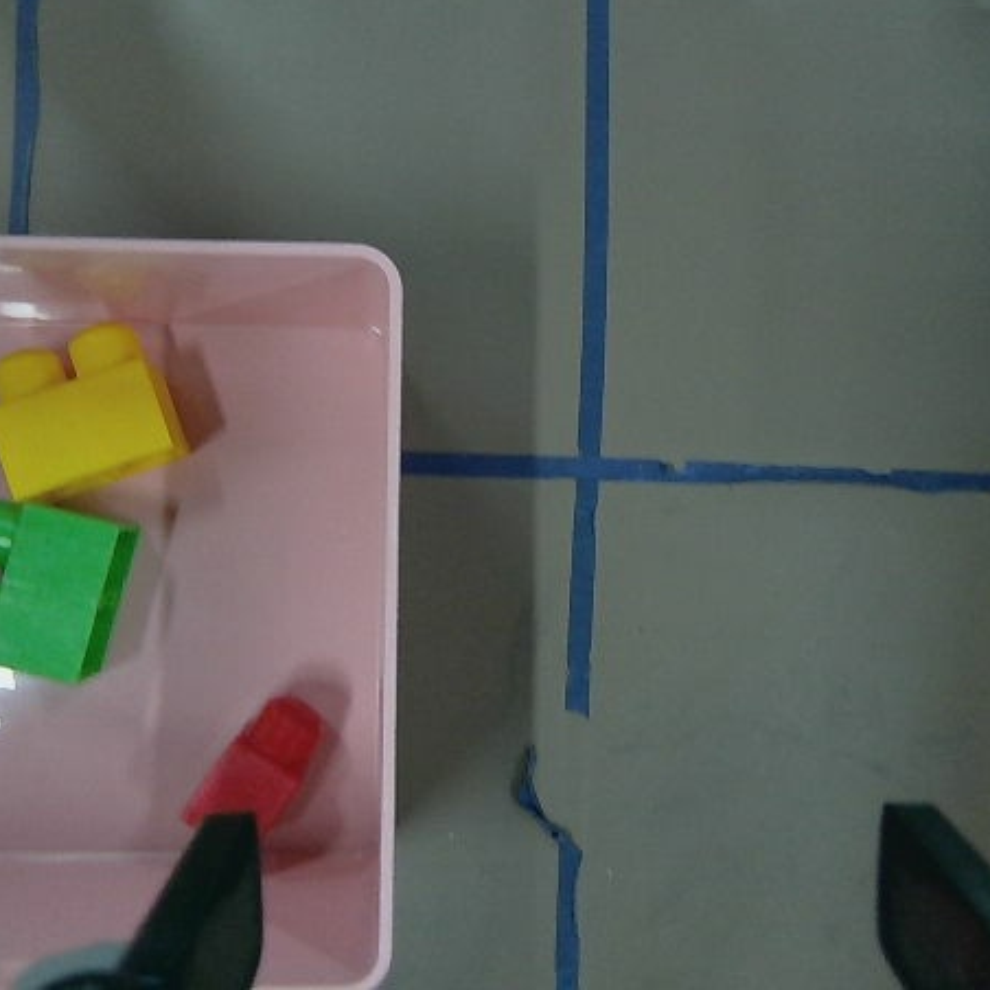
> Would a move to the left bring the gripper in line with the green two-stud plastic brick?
Yes.
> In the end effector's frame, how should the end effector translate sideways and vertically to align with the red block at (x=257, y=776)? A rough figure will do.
10 cm left; 8 cm down.
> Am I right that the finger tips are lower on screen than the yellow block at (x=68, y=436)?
Yes.
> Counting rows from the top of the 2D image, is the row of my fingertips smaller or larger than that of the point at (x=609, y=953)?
Smaller.
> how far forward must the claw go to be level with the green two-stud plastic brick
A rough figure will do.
21 cm.
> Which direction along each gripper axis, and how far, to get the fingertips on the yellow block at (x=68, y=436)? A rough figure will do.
17 cm left; 5 cm up; 22 cm forward.
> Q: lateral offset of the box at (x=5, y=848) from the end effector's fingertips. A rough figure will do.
21 cm left.
